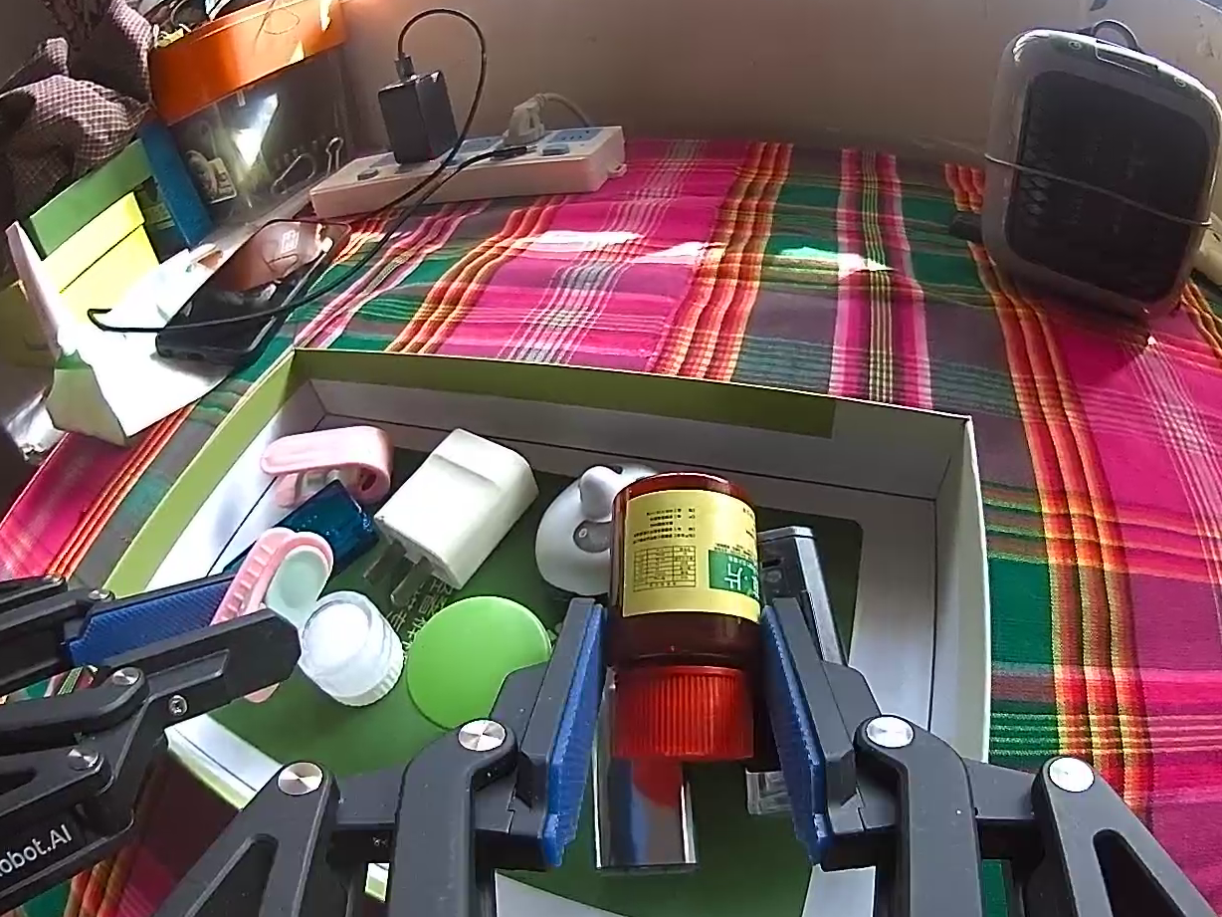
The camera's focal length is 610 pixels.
Could a parallel gripper set to 1 cm close around the brown bottle at (683, 597)?

no

which one is more distant the plaid cloth at (1180, 571) or the brown bottle at (683, 597)

plaid cloth

how far away is the plaid cloth at (1180, 571) from the brown bottle at (683, 597)
In centimeters, please.

17.2

